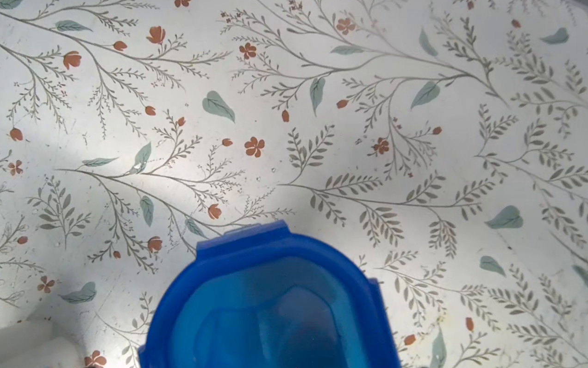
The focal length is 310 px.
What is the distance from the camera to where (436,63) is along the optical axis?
0.998ft

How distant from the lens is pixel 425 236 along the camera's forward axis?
272mm

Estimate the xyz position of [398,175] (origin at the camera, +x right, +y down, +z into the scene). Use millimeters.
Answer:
(87, -5, 279)

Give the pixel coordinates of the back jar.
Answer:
(272,358)

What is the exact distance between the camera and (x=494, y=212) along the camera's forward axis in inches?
11.21

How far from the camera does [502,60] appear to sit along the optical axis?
31.4 cm

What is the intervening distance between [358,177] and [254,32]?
15.1cm

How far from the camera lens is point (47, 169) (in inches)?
9.31

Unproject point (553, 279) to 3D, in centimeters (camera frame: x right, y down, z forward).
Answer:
(21.4, 7.6, 28.0)

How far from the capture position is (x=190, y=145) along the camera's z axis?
258mm

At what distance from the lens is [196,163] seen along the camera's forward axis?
0.838ft

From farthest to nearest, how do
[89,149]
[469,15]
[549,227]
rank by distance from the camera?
[469,15] → [549,227] → [89,149]

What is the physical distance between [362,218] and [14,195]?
0.286m

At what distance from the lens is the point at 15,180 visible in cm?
23.1

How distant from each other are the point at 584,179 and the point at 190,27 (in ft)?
1.202

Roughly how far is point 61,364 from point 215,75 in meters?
0.236

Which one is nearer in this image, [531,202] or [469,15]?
[531,202]

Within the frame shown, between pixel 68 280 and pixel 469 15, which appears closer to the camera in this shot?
pixel 68 280
